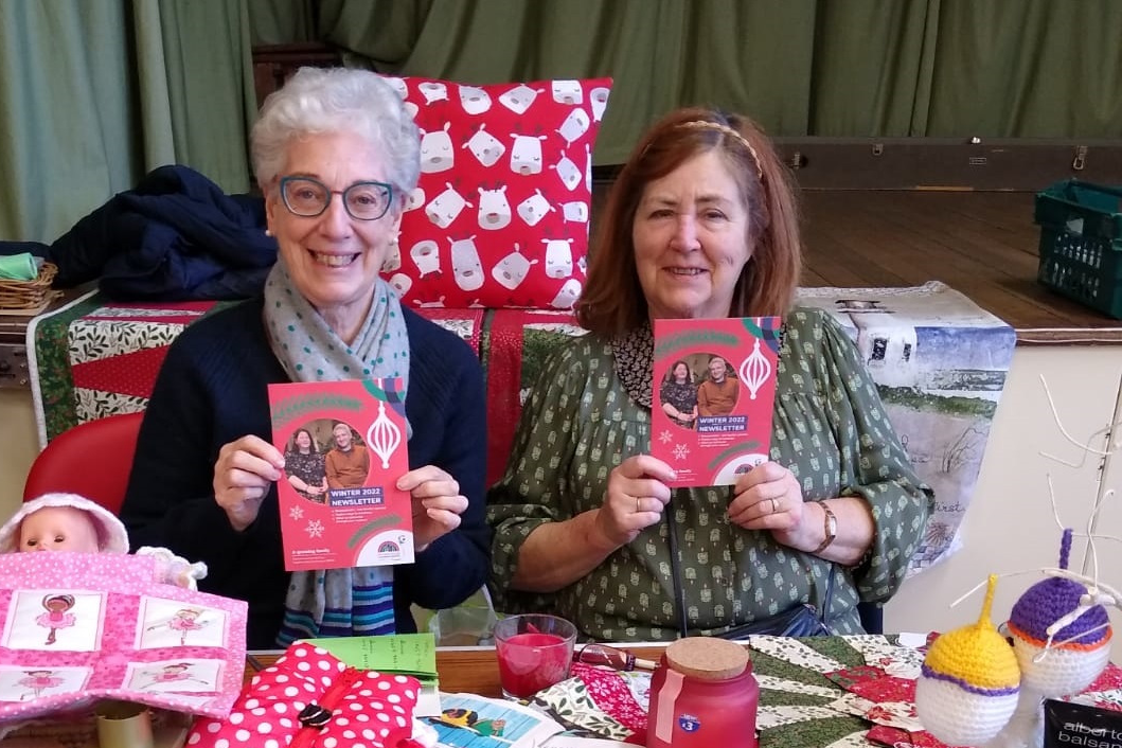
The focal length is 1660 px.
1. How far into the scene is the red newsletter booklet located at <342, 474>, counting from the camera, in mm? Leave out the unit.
1753
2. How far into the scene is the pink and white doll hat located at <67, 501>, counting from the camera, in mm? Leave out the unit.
1647
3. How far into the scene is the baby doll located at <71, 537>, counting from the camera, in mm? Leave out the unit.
1635
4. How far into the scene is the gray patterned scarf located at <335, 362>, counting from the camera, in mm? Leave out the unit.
2009
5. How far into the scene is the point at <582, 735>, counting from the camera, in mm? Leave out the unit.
1666
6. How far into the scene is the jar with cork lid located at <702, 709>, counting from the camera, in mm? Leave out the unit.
1584
